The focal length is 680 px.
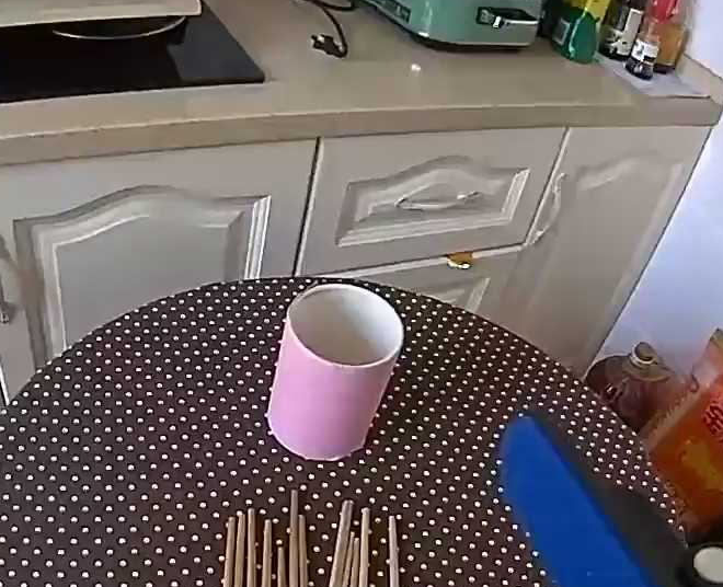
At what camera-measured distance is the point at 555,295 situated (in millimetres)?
1251

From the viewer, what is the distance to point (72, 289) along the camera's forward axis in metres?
0.761

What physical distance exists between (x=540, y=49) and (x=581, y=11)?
0.327 ft

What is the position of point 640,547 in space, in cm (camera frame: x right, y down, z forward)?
(4.0, 3.5, 8.3)

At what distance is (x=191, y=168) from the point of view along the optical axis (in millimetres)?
717

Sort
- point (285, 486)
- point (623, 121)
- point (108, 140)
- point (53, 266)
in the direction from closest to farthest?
point (285, 486), point (108, 140), point (53, 266), point (623, 121)

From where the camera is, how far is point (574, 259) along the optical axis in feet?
3.933

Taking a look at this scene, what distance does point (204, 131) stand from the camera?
0.685 m

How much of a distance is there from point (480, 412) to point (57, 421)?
35.2 centimetres

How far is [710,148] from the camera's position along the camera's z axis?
1.146 metres

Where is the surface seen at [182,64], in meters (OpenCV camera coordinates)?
(-0.211, -0.277, 0.756)

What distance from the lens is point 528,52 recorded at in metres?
1.040

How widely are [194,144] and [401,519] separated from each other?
440mm

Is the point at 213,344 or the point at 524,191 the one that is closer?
the point at 213,344

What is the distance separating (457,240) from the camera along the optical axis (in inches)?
39.62

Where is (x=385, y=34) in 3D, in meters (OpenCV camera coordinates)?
(0.045, -0.385, 0.959)

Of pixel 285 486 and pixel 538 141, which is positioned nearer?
pixel 285 486

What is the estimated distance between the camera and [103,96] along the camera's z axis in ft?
2.197

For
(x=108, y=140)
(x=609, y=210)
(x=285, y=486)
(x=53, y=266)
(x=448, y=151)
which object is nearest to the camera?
(x=285, y=486)

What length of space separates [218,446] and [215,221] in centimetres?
36.1

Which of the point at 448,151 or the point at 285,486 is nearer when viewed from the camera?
the point at 285,486

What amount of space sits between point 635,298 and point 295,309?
1121mm

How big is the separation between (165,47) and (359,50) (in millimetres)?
272
